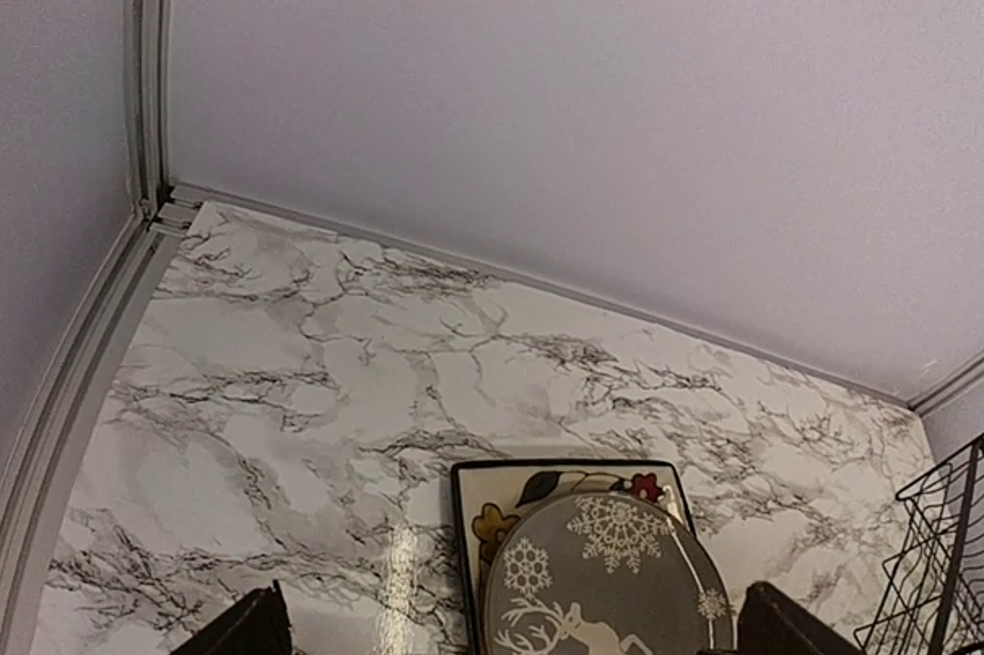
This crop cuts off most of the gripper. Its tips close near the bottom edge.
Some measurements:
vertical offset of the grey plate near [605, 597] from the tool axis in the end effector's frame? Down 24.3 cm
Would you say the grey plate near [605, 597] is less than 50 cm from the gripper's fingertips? Yes
